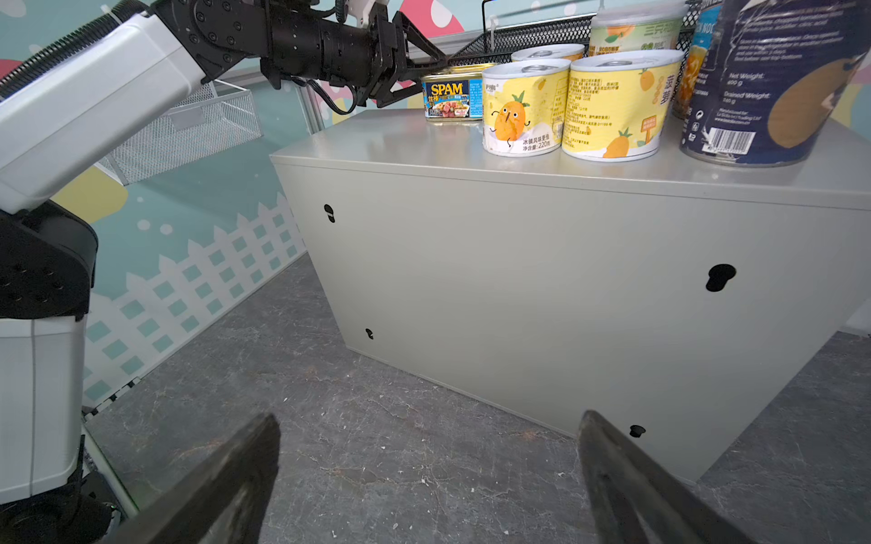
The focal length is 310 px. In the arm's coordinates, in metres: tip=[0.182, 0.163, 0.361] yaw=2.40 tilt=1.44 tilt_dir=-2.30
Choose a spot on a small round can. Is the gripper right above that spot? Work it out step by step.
Small round can: pixel (524, 85)
Where the gripper would land: below the picture
Error right in the picture ≈ 0.089 m
Error up in the picture ≈ 0.227 m
Picture right, in the arm's axes = (cos(yaw), sin(yaw)) = (cos(2.40), sin(2.40)) = (-0.737, 0.675)
Picture up, in the arm's axes = (-sin(yaw), cos(yaw)) = (-0.675, -0.737)
Move = error right × picture right + error up × picture up = 0.089 × (-0.737, 0.675) + 0.227 × (-0.675, -0.737) = (-0.219, -0.107) m
Goal = tip + move = (0.182, 0.163) + (-0.219, -0.107) = (-0.037, 0.056) m
Distance to move = √((-0.219)² + (-0.107)²) = 0.244 m
Lined up (within 0.02 m)? 0.244 ≥ 0.02, so no
